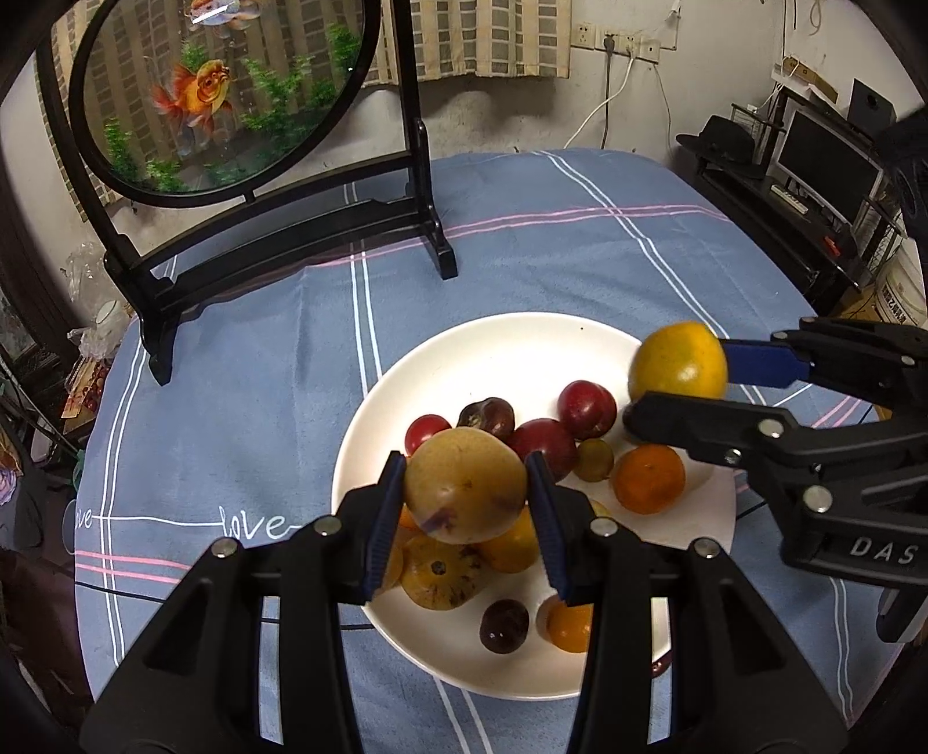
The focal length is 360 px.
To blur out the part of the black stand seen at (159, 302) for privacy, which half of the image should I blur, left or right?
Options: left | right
left
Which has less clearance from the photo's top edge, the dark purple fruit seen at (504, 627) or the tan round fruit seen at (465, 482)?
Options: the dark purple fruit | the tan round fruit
the tan round fruit
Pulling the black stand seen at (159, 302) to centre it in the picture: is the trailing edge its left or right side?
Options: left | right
left
